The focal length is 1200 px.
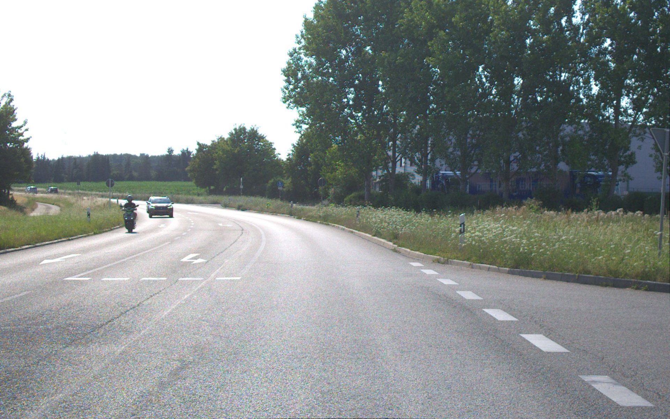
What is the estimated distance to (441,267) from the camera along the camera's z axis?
87.2 ft

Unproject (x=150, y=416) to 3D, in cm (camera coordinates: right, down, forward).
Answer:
(-128, 148, 841)

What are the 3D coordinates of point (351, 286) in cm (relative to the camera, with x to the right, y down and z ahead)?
(32, 139, 2051)

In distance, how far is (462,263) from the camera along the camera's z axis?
27098mm

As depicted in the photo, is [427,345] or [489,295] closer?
[427,345]

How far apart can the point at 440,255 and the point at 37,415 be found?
70.2ft

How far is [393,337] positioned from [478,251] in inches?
560

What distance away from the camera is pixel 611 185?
253 feet

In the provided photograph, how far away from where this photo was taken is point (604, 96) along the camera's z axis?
238ft

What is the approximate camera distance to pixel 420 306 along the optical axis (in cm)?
1693

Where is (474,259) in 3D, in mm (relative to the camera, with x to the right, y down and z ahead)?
(3172, 1207, 26847)

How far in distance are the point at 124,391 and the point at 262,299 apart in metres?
8.65

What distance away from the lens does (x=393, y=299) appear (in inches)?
710

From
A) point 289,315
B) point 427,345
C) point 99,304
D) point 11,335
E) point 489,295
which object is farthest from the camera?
point 489,295

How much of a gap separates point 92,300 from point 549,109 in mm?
64962

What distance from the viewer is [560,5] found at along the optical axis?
76.3 metres

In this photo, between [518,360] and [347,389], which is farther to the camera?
[518,360]

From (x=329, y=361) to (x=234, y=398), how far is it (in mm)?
2185

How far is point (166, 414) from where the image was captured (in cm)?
850

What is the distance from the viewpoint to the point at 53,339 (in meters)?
13.0

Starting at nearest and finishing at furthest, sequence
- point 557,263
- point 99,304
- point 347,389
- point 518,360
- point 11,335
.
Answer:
point 347,389
point 518,360
point 11,335
point 99,304
point 557,263

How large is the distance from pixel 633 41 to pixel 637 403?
61914 mm

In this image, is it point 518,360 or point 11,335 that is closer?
point 518,360
